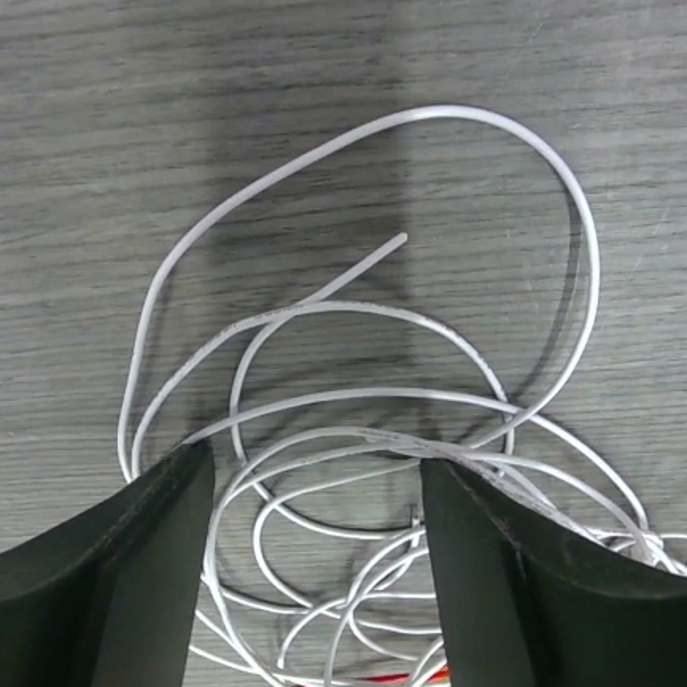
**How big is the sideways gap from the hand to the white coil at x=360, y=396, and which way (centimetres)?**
1.0 centimetres to the right.

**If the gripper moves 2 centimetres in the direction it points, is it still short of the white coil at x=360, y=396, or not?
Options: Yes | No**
No

